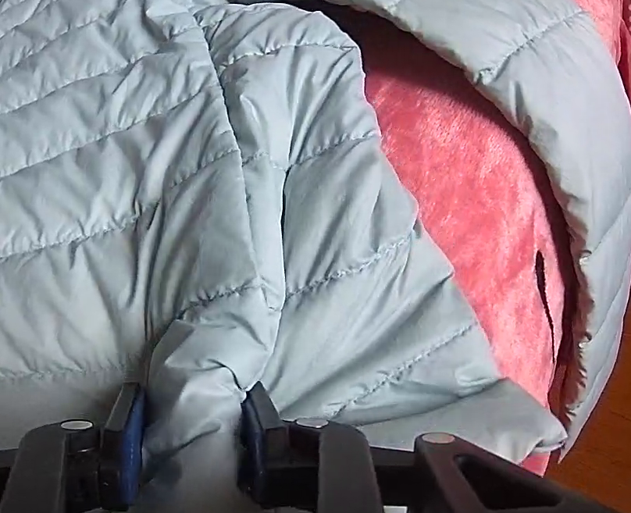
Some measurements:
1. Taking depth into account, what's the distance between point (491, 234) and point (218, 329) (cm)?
About 10.7 cm, straight-line.
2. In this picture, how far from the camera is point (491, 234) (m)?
Approximately 0.190 m.
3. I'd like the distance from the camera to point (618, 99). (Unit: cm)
25.6 cm.
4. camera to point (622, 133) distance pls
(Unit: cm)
Maybe 25.1 cm.
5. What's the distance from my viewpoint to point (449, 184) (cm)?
The depth is 19.3 cm.
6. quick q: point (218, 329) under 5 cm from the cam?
No
